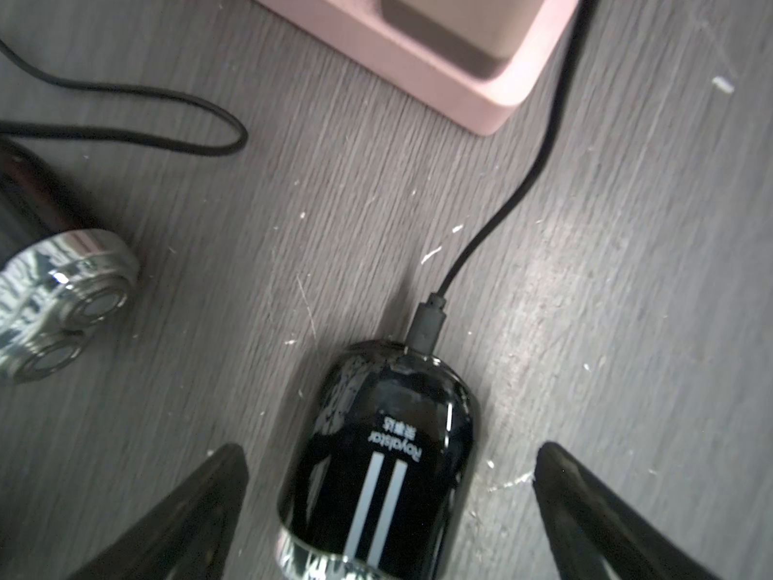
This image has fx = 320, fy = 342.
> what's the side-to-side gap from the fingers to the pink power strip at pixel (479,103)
Laterally, the pink power strip at pixel (479,103) lies away from the gripper tips by 31 mm right.
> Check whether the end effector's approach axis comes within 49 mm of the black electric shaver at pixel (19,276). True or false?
false
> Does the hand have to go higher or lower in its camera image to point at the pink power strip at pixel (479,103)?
To line up on the pink power strip at pixel (479,103), the camera view shows the gripper should go up.
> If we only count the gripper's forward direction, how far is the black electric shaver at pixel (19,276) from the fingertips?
The forward distance from the fingertips along the tool axis to the black electric shaver at pixel (19,276) is 21 mm.
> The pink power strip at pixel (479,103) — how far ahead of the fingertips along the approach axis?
Ignoring sideways offset, the pink power strip at pixel (479,103) is ahead of the fingertips along the gripper's axis by 54 mm.
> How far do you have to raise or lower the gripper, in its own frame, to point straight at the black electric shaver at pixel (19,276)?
The TCP, moving up or down in the gripper frame to center on the black electric shaver at pixel (19,276), needs to go 47 mm up.
